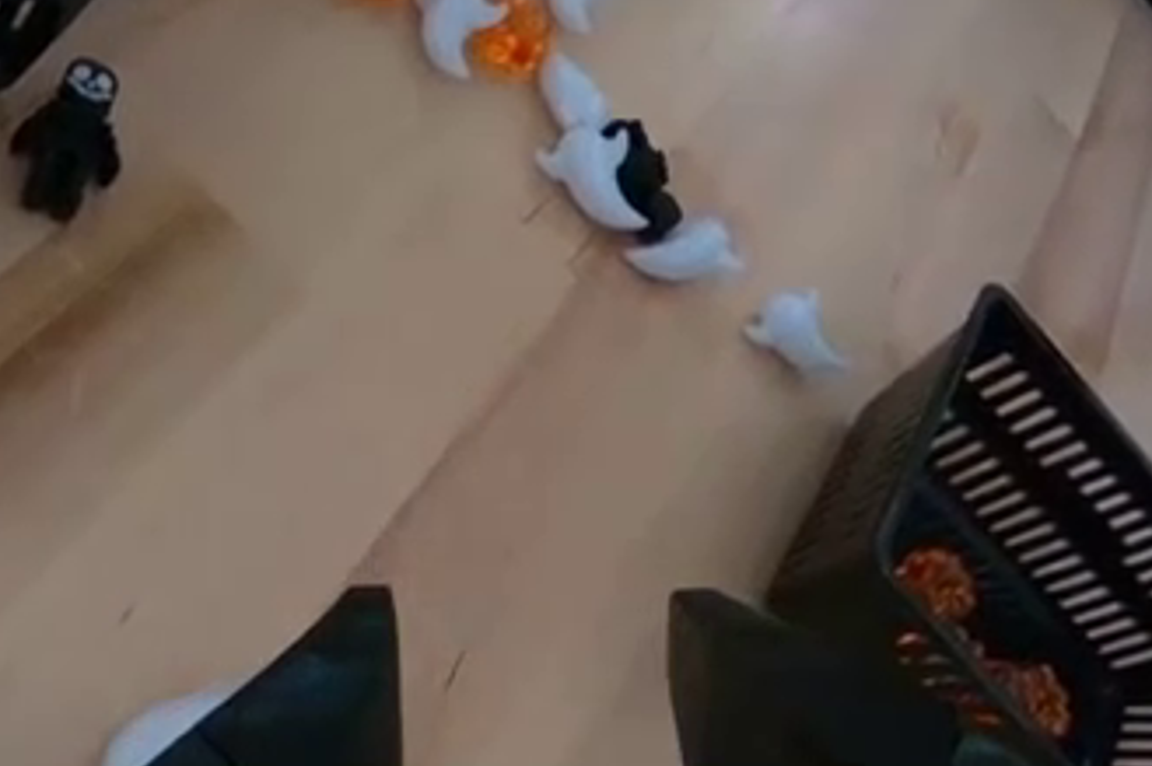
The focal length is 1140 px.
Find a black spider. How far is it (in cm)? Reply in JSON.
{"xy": [68, 141], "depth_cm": 22.9}
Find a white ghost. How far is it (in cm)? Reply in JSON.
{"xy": [698, 253], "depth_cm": 31.9}
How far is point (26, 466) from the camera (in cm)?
21.2
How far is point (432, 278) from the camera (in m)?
0.278
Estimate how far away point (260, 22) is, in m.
0.277
